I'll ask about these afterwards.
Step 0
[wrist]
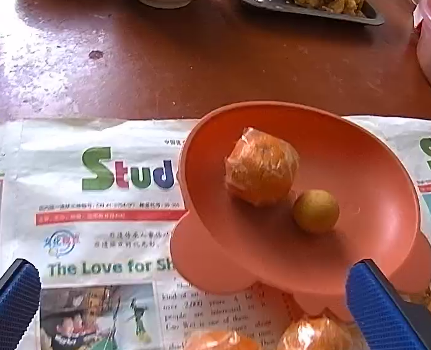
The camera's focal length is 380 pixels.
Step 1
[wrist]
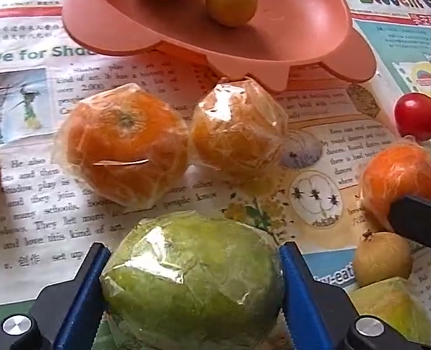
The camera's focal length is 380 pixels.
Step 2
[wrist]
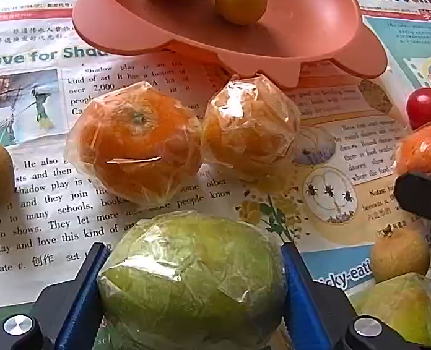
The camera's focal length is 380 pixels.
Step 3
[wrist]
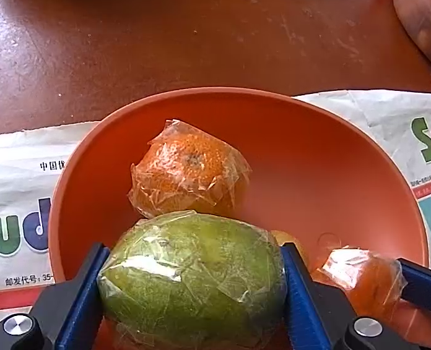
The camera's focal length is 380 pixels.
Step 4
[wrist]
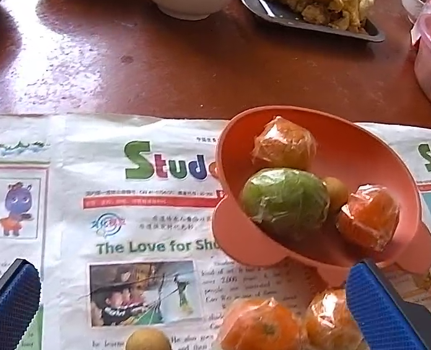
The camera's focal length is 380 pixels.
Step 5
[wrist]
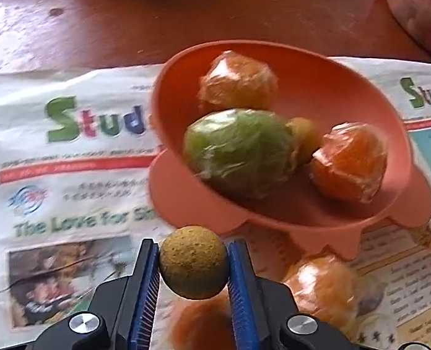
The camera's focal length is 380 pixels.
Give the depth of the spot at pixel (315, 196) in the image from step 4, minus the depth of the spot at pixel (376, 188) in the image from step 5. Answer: 3.4 cm.
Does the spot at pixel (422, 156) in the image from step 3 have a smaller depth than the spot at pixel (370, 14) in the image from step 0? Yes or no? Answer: Yes.
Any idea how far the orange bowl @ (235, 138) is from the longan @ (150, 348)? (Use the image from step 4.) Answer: 14.7 cm.
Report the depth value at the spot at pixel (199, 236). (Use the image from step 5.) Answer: 11.5 cm.
